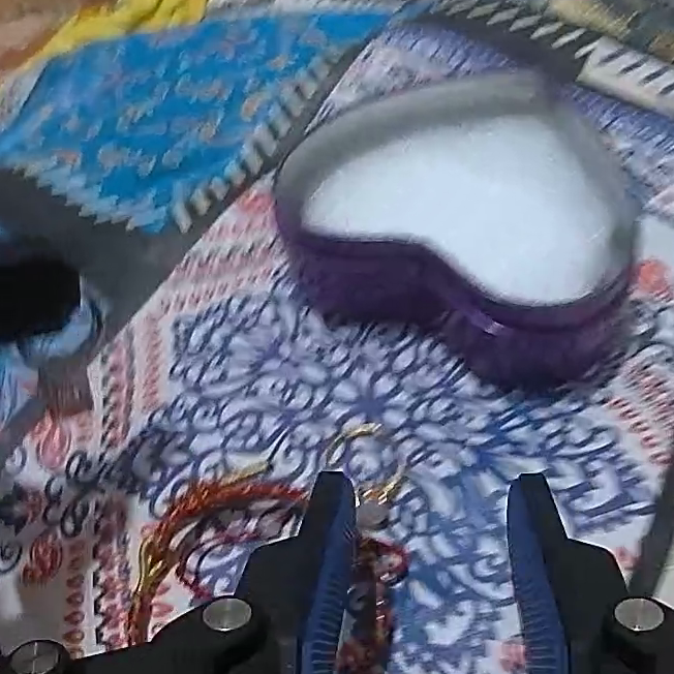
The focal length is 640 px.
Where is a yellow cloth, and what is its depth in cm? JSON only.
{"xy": [158, 1], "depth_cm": 58.6}
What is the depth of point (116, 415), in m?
0.171
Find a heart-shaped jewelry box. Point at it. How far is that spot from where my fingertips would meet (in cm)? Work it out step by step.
Where the fingertips would meet: at (426, 514), depth ≈ 12.9 cm
Heart-shaped jewelry box: at (468, 211), depth ≈ 17.3 cm
Ahead = object depth − fingertip depth = 17.3 − 12.9 = 4.4 cm
Right of the fingertips ≈ 1.2 cm
Down from the fingertips ≈ -7.1 cm
Total distance = √(ahead² + right² + down²) = √(4.4² + 1.2² + (-7.1)²) = 8.4 cm
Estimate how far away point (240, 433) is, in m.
0.158
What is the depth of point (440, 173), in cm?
18.0
